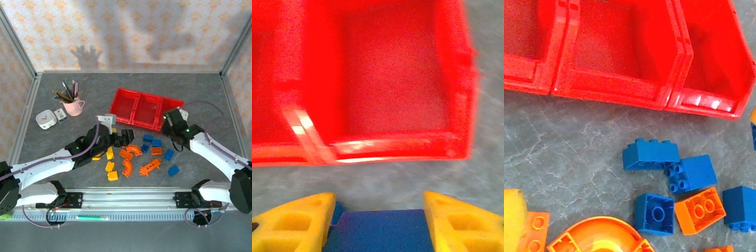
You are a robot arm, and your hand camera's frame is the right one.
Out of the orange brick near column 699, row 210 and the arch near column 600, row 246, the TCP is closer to the arch.
